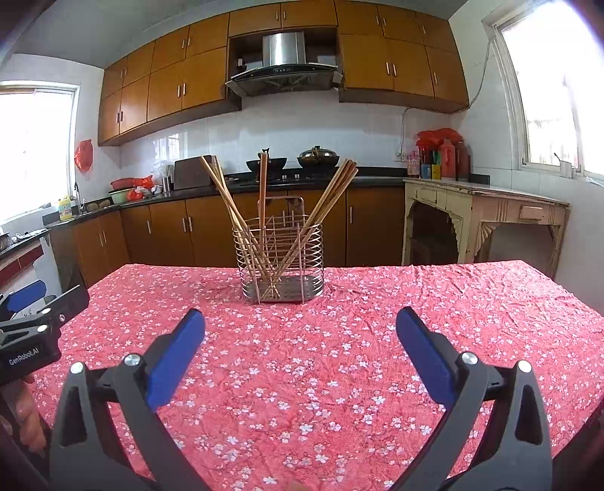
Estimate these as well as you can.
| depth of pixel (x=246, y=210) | 1.47 m |
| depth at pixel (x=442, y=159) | 1.46 m |
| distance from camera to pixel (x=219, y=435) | 0.15 m |
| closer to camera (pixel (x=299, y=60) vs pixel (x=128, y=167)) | Pixel (x=299, y=60) |
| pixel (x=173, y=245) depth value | 1.59 m |
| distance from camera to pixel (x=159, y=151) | 1.90 m |
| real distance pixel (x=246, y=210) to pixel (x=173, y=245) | 0.68 m |
